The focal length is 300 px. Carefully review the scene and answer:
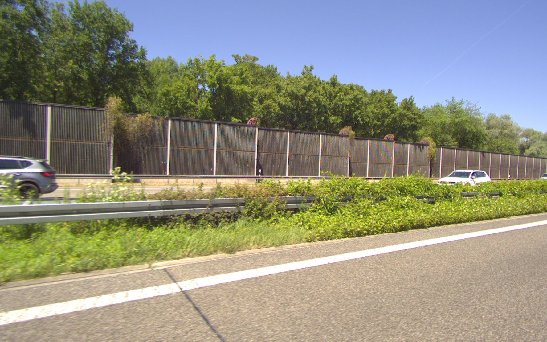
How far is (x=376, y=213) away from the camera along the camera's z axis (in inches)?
330

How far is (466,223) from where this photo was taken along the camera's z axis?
8790mm

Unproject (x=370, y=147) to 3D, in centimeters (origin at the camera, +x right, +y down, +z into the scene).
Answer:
(1230, -288, 3860)

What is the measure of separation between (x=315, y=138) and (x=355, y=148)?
693cm

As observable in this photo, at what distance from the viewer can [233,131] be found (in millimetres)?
28097

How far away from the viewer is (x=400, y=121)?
138 feet

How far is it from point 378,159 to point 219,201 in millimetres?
35576

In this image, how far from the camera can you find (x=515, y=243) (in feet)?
21.4

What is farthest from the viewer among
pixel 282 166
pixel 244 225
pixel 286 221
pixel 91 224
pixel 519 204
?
pixel 282 166

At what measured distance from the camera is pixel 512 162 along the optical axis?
61556mm

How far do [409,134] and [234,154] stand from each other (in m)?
29.0

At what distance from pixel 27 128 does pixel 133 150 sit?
6.83 m

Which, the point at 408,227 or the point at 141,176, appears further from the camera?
the point at 141,176

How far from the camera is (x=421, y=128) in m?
47.9

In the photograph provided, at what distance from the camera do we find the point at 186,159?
26.6 m

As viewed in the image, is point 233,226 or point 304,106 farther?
point 304,106

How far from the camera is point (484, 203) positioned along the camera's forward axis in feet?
36.9

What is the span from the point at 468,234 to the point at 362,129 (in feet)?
117

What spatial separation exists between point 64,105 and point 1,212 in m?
20.3

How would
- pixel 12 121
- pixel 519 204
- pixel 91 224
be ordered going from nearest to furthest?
pixel 91 224
pixel 519 204
pixel 12 121

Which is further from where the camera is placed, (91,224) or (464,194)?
(464,194)

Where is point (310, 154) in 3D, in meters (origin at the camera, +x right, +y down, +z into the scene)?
(4.07, -1.80, 33.45)

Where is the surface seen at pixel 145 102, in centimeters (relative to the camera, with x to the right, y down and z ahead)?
(-1665, -860, 3940)
